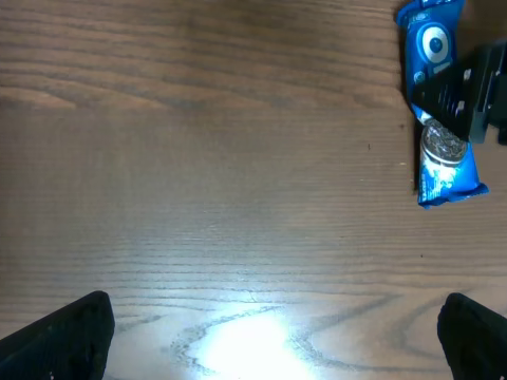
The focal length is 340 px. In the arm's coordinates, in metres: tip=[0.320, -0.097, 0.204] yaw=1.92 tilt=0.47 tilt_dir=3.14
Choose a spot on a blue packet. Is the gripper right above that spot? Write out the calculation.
Blue packet: at (427, 17)
Spot straight below the gripper: (232, 224)
Gap right in the picture ≈ 0.162 m
Gap up in the picture ≈ 0.178 m
Picture right, in the arm's axes = (cos(yaw), sin(yaw)) = (cos(1.92), sin(1.92)) = (-0.342, 0.940)
Picture up, in the arm's axes = (-sin(yaw), cos(yaw)) = (-0.940, -0.342)
Move = gap right · picture right + gap up · picture up = 0.162 · (-0.342, 0.940) + 0.178 · (-0.940, -0.342) = (-0.223, 0.091) m
Target = tip + move = (0.320, -0.097) + (-0.223, 0.091) = (0.097, -0.006) m
Distance to move = √((-0.223)² + 0.091²) = 0.241 m
Lined up (within 0.02 m)? 0.241 ≥ 0.02, so no
